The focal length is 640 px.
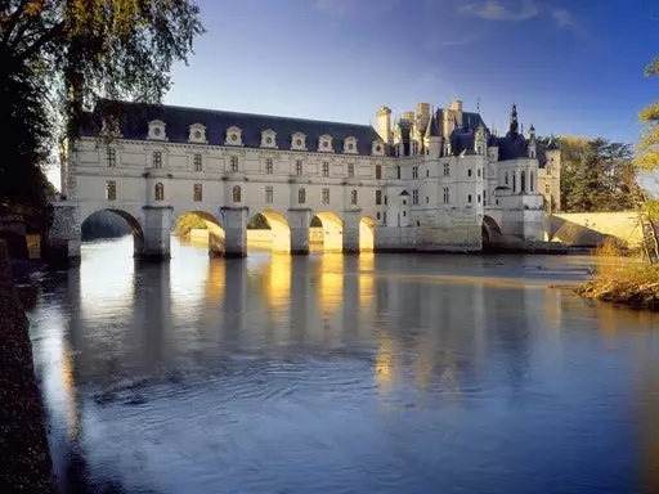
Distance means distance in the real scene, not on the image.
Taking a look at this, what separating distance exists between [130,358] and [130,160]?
35.6 meters

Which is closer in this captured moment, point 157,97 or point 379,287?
point 157,97

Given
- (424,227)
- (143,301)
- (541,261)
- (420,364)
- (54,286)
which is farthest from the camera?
(424,227)

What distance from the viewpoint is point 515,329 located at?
685 inches

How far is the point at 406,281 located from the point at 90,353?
19.8m

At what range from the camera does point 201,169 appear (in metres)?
49.8

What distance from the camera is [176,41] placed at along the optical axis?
1264 cm

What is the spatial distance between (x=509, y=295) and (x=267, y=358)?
14.6 metres

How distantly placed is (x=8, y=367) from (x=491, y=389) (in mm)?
7581

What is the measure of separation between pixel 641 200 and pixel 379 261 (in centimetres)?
2663

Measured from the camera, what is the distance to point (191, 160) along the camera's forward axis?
162ft

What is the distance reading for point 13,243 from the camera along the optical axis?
170 feet

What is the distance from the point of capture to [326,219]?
59.9 m

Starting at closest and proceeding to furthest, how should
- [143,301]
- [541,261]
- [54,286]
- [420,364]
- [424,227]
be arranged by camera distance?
[420,364]
[143,301]
[54,286]
[541,261]
[424,227]

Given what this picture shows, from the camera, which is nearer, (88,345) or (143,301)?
(88,345)

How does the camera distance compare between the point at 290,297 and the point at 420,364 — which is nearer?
the point at 420,364

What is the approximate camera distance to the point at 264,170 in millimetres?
52912

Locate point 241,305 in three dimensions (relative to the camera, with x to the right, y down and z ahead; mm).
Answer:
(-3068, 2041, 22543)

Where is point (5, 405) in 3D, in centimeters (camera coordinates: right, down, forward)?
(-283, 139, 571)

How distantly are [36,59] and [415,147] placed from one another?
50.7 m

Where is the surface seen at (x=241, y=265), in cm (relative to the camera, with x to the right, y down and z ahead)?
(-588, 125, 4324)

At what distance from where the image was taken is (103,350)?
46.9 feet

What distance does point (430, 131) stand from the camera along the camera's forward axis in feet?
194
